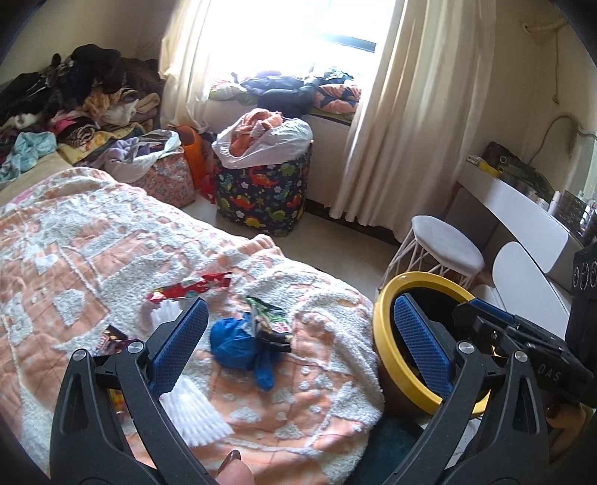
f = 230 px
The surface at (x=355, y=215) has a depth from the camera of 1320mm.
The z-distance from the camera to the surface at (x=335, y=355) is 235mm.
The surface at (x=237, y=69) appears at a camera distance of 1565mm.
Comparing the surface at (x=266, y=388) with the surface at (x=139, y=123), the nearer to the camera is the surface at (x=266, y=388).
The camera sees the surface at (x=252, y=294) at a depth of 276mm.
